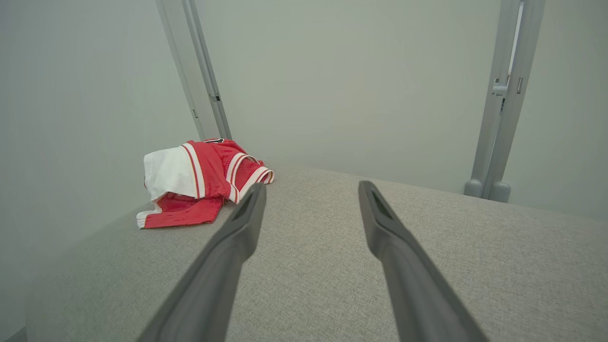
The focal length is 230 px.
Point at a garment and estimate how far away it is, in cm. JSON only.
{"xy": [203, 172], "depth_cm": 39.9}
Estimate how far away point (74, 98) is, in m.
0.589
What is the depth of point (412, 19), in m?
0.510
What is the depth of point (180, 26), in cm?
79.8
